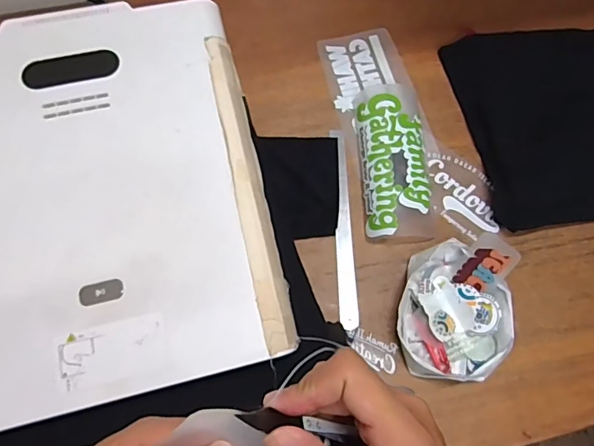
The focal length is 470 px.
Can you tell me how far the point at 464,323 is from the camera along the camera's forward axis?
0.687m

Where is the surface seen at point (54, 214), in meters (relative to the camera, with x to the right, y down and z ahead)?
(-0.290, -0.010, 0.580)

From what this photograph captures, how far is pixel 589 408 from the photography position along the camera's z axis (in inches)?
26.69

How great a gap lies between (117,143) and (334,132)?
1.168ft

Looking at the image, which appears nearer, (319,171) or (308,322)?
(308,322)

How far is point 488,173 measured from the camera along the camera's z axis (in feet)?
2.530

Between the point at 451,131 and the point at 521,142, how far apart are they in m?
0.116

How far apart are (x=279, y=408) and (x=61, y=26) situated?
64.6cm

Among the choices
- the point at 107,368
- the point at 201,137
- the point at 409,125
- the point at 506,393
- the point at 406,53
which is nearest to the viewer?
the point at 107,368

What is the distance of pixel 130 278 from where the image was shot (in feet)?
1.824

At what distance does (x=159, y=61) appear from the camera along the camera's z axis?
0.636 meters

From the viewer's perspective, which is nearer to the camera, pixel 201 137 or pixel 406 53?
pixel 201 137

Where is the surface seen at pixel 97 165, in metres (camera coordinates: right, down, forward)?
(-0.248, -0.072, 0.597)

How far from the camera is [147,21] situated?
65.1 centimetres

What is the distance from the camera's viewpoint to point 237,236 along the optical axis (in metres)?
0.569

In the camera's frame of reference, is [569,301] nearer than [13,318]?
No

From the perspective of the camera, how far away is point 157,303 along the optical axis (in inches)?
21.64

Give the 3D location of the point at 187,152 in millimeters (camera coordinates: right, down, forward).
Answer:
(-137, -89, 597)

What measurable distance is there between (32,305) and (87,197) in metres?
0.138

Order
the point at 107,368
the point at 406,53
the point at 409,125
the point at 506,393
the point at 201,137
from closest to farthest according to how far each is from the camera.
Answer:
the point at 107,368 → the point at 201,137 → the point at 506,393 → the point at 409,125 → the point at 406,53

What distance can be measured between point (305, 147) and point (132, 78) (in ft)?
0.942

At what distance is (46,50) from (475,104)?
670 mm

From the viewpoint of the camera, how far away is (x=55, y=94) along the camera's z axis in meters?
0.625
